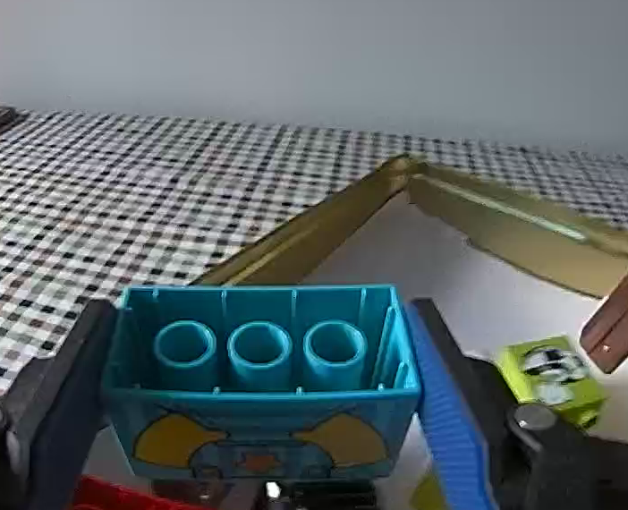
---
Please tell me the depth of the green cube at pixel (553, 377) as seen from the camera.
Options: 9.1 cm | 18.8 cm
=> 18.8 cm
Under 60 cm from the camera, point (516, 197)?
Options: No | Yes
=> Yes
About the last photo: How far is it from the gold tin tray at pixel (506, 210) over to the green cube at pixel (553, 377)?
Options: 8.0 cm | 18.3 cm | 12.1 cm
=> 12.1 cm
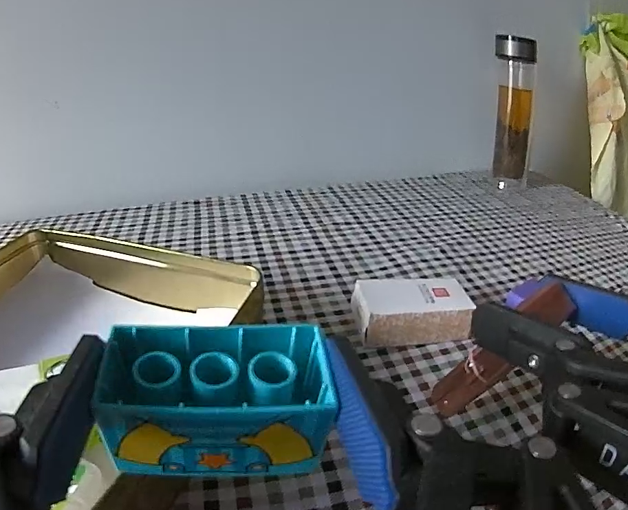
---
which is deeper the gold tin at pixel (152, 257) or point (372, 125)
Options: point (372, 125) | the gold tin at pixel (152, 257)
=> point (372, 125)
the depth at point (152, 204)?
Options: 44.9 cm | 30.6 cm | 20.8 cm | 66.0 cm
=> 44.9 cm
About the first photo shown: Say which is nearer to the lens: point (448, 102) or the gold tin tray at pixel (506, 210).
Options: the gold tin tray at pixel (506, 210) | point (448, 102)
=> the gold tin tray at pixel (506, 210)
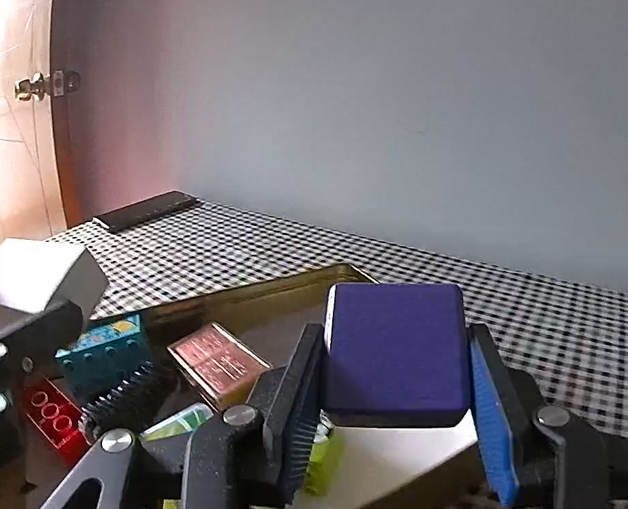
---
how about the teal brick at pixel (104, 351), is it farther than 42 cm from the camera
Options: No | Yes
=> No
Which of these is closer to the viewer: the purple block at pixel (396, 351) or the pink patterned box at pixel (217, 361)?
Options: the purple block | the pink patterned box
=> the purple block
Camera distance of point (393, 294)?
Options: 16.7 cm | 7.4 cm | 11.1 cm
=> 11.1 cm
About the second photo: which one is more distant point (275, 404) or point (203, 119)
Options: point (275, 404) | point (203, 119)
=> point (203, 119)
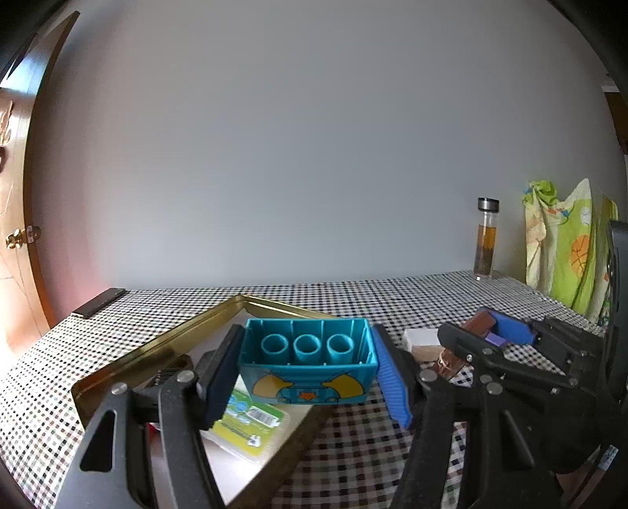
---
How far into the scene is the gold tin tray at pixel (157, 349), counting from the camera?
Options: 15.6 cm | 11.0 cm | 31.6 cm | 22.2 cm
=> 22.2 cm
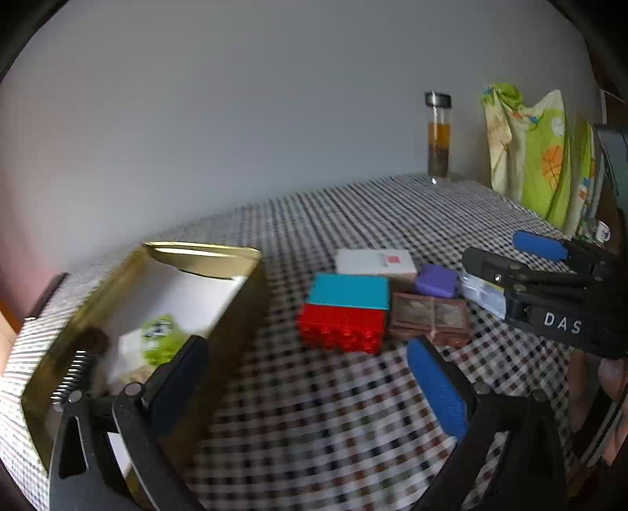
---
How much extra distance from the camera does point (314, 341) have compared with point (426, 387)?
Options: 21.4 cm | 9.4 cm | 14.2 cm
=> 9.4 cm
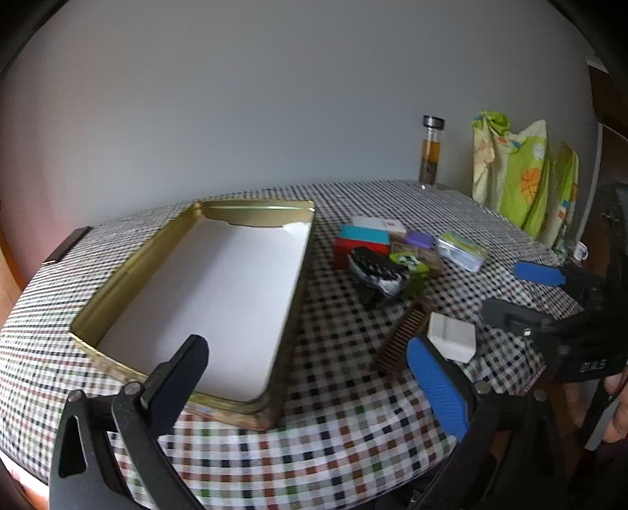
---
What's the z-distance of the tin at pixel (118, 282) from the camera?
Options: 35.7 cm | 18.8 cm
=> 18.8 cm
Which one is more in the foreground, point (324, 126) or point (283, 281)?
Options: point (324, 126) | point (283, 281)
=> point (283, 281)
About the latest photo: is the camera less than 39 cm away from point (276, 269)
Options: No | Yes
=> Yes
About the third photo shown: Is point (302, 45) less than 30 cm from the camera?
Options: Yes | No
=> No
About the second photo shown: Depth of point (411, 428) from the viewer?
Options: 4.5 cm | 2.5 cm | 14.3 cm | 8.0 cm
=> 8.0 cm
